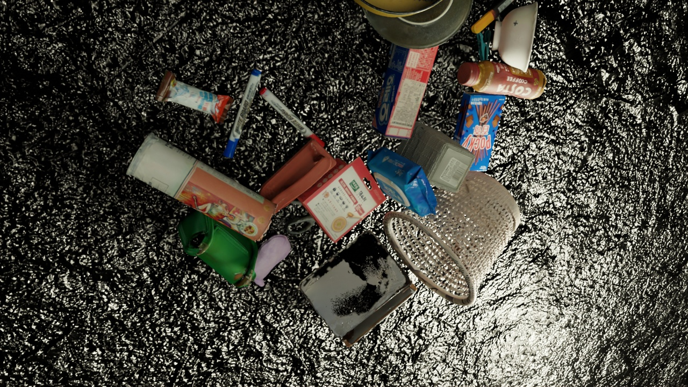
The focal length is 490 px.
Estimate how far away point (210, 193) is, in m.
0.708
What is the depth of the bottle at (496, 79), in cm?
91.5
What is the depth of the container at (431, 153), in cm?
89.6
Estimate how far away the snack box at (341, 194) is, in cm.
88.4
